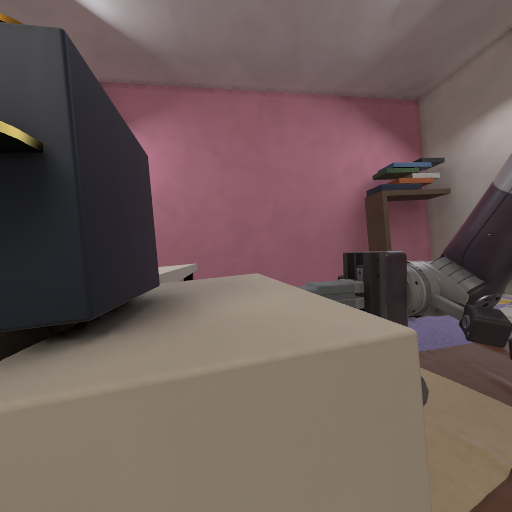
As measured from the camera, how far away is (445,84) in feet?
9.787

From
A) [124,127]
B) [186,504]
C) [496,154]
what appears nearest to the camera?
[186,504]

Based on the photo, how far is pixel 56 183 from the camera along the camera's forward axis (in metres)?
0.092

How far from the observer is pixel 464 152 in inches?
111.62

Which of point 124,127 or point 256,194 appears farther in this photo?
point 256,194

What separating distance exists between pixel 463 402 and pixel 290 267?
234.9 centimetres

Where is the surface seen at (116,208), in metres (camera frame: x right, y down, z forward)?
(-0.084, -0.029, 0.129)

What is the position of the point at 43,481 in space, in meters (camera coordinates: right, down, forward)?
(-0.056, 0.059, 0.056)

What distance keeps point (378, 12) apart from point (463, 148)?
6.567 feet

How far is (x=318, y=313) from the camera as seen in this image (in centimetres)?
10.9

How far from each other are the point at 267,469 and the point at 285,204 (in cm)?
300.6

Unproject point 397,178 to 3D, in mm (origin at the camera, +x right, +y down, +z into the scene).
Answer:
(2034, -1114, 3056)

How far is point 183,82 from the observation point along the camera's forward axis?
8.663 ft

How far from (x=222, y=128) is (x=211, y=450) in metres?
3.257

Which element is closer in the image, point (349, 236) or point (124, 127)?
point (124, 127)

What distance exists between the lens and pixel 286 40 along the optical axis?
7.317 ft

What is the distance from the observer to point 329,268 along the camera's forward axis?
10.030ft

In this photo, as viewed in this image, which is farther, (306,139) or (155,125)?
(306,139)

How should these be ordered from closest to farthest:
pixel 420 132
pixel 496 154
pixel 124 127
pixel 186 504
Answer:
pixel 186 504 < pixel 124 127 < pixel 496 154 < pixel 420 132

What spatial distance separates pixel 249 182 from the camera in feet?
9.351

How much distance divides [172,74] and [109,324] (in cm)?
336.2

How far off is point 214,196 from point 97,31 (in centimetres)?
180.1

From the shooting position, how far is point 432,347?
948 millimetres
